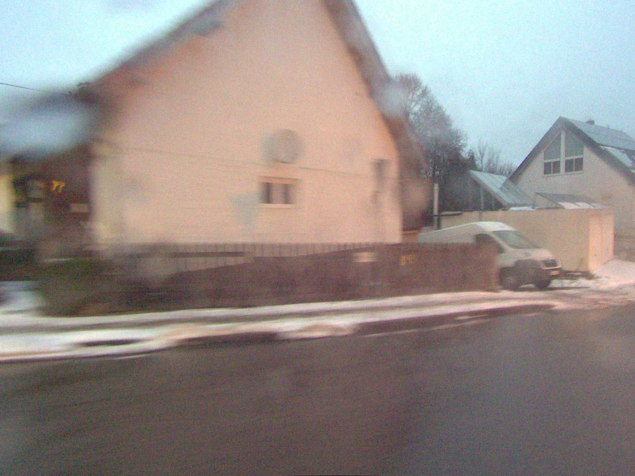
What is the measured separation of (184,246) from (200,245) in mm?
699

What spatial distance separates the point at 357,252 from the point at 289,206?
2.76 metres

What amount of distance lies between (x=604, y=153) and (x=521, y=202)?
1957 centimetres

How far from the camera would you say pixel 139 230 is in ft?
25.0

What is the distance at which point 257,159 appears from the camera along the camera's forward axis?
9.64 metres

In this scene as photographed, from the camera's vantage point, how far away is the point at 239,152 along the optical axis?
925 centimetres

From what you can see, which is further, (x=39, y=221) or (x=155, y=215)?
(x=39, y=221)

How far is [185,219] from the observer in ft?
27.2

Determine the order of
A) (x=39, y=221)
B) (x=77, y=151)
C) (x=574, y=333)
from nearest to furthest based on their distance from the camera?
(x=77, y=151) < (x=39, y=221) < (x=574, y=333)

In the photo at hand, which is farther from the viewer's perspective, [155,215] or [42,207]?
[42,207]

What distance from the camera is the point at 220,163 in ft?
29.1

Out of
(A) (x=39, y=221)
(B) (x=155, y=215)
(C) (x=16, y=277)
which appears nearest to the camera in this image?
(B) (x=155, y=215)

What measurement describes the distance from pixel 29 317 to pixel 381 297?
258 inches

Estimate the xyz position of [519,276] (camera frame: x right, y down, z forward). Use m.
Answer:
(6.31, 1.16, 11.89)

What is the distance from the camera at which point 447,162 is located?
21396 mm

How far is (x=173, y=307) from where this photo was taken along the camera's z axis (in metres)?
7.48

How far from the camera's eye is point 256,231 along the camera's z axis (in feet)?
31.5

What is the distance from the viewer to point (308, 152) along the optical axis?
1096 centimetres

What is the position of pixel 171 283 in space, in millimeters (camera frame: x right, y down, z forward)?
(-2764, 823, 7544)

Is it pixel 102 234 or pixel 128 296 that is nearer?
pixel 128 296

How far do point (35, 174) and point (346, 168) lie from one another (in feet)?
28.1

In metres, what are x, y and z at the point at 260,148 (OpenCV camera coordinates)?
(-1.39, -2.12, 9.68)

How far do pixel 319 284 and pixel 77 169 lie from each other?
577 centimetres
